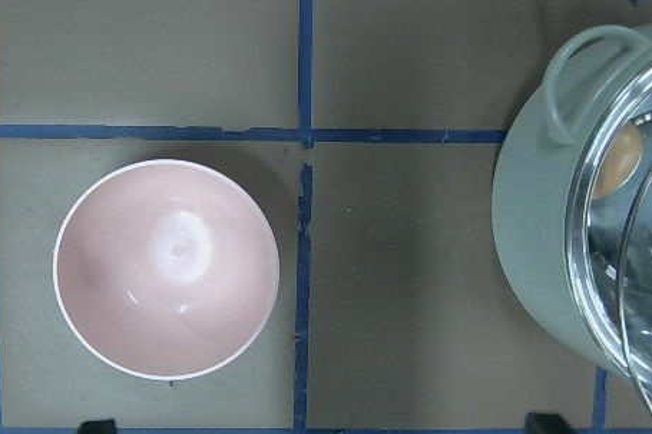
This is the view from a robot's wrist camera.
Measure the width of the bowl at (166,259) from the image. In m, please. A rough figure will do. 0.15 metres
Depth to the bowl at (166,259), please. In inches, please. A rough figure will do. 20 inches
